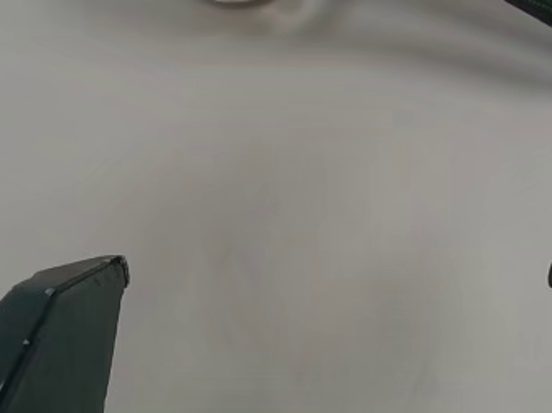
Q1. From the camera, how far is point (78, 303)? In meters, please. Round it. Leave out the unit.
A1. 0.08

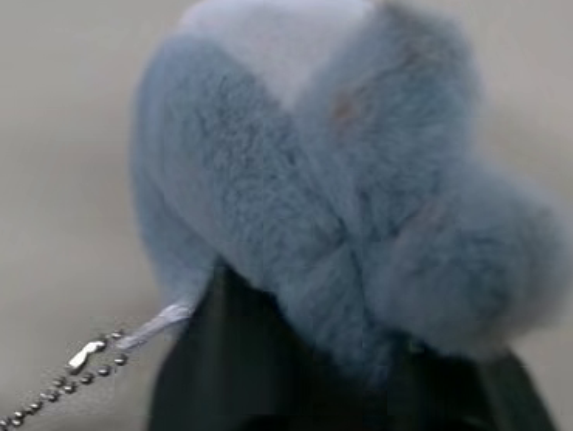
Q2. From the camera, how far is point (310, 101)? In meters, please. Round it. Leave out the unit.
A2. 0.07

